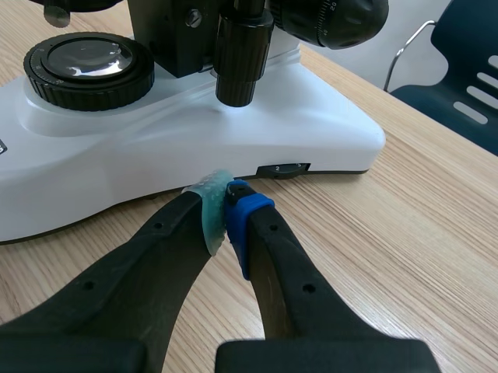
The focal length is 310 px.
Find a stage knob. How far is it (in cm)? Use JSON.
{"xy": [236, 60], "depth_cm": 14.6}
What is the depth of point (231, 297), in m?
0.182
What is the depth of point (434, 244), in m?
0.234
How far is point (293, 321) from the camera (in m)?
0.058
